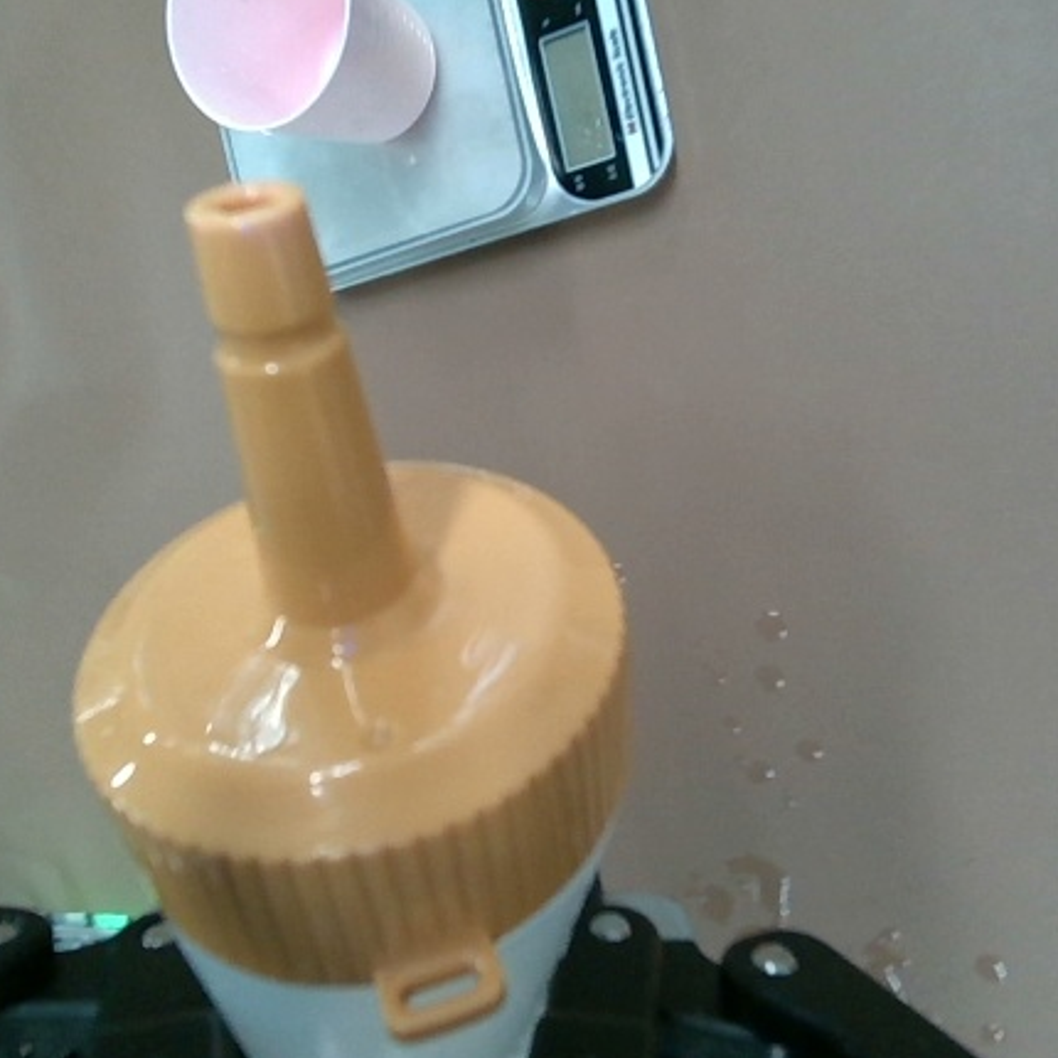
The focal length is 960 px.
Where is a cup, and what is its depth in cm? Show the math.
Position in the image: (289, 40)
Edge pixels: (168, 27), (424, 27)
Apparent size = 424 - 168 = 256 px
True size ≈ 9.3 cm
Depth = focal length × true size / apparent size = 960 × 9.3 / 256 = 34.9 cm
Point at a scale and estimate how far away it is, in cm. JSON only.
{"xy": [542, 131], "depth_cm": 39.2}
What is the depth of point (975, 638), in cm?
38.0
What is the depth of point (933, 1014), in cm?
41.4
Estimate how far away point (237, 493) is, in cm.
51.8
